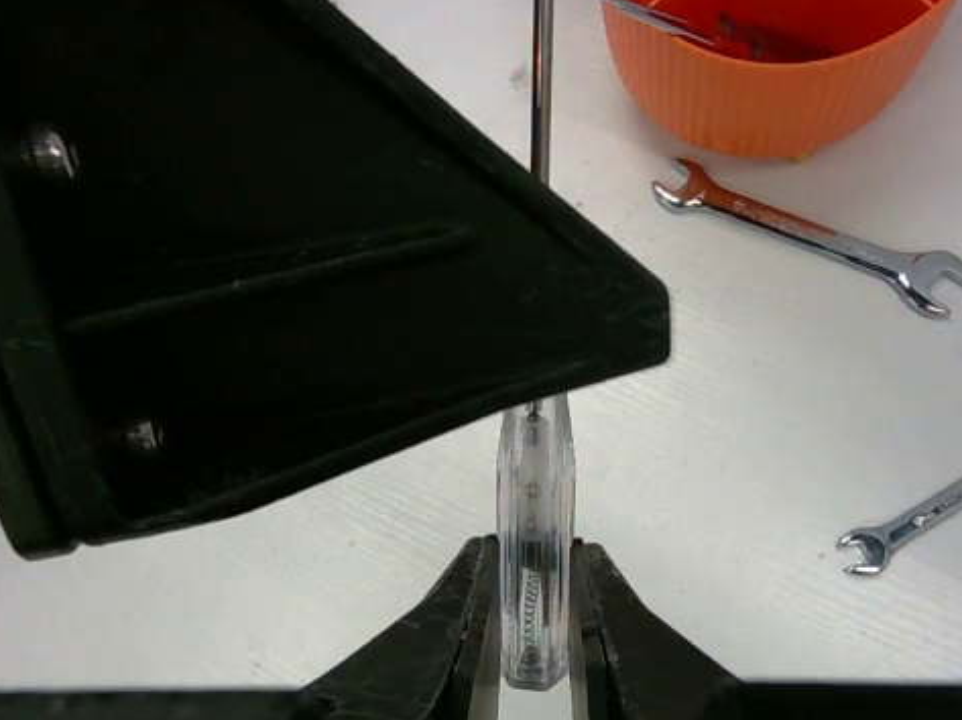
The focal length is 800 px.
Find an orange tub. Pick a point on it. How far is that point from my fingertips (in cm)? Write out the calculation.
Where the fingertips would meet: pixel (534, 558), depth ≈ 14.9 cm
Orange tub: pixel (786, 94), depth ≈ 30.0 cm
Forward = object depth − fingertip depth = 30.0 − 14.9 = 15.1 cm
Right of the fingertips ≈ 9.5 cm
Down from the fingertips ≈ -15.3 cm
Total distance = √(forward² + right² + down²) = √(15.1² + 9.5² + (-15.3)²) = 23.5 cm
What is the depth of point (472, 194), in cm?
10.1
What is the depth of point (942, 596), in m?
0.339
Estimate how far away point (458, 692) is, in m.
0.080
